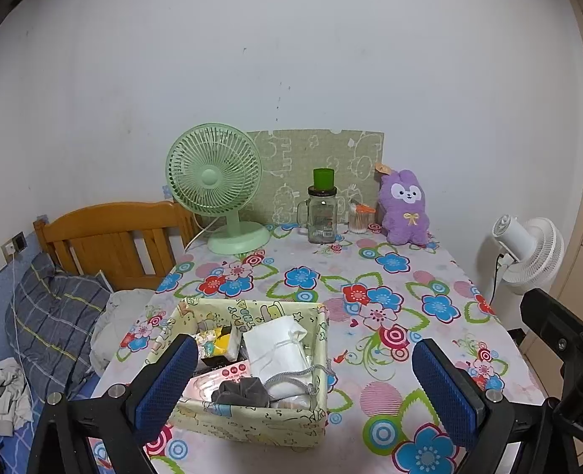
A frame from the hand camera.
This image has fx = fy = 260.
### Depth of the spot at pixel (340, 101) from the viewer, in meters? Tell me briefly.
The distance from the camera to the spot at pixel (340, 101) is 0.641 meters.

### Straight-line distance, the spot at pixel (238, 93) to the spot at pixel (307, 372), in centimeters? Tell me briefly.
Between the spot at pixel (238, 93) and the spot at pixel (307, 372), the distance is 69.7 centimeters.

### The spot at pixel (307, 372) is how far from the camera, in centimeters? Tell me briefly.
From the lens, the spot at pixel (307, 372) is about 23.8 centimeters away.

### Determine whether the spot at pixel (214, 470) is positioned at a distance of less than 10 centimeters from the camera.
No

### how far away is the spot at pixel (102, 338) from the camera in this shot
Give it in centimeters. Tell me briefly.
From where the picture was taken, the spot at pixel (102, 338) is about 47.7 centimeters away.

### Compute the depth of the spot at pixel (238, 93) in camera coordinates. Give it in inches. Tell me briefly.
The depth of the spot at pixel (238, 93) is 25.2 inches.

